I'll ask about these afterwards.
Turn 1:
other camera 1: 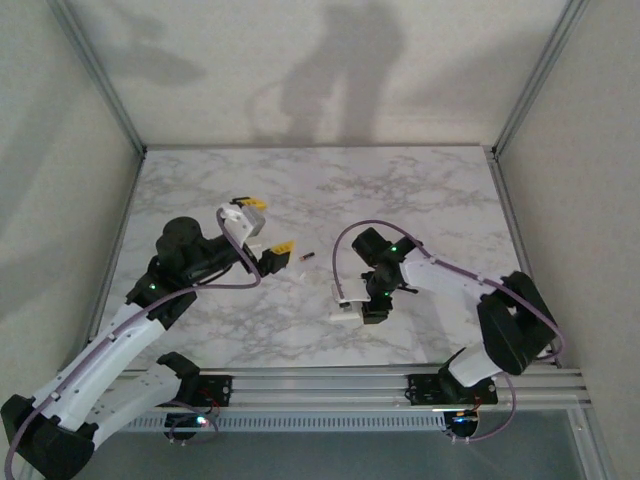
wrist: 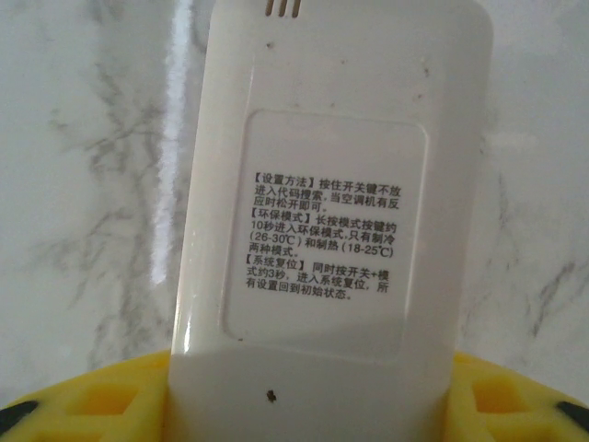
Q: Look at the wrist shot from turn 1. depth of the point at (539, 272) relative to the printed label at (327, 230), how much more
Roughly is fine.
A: Along the viewing axis, the point at (539, 272) lies beyond the printed label at (327, 230) by 64 mm.
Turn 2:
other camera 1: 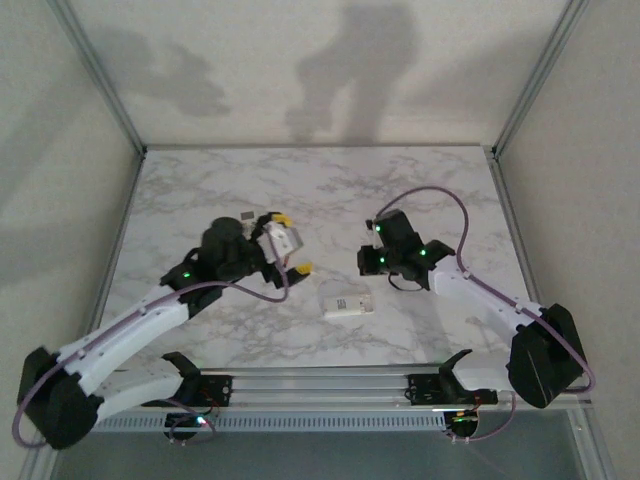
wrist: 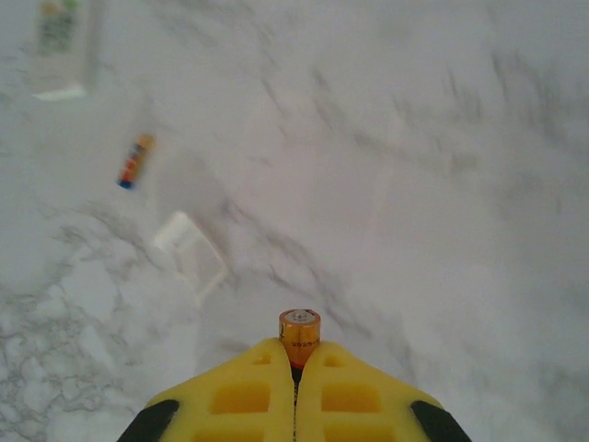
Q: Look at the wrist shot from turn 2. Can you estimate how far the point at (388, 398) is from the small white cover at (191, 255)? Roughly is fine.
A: The estimated distance from the point at (388, 398) to the small white cover at (191, 255) is 205 mm.
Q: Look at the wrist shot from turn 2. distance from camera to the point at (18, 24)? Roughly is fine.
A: The depth of the point at (18, 24) is 345 mm.
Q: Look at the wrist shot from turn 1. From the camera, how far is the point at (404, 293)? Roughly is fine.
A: The distance between the lens and the point at (404, 293) is 64 mm.
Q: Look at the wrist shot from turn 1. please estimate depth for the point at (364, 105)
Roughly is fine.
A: The point at (364, 105) lies at roughly 64 mm from the camera.
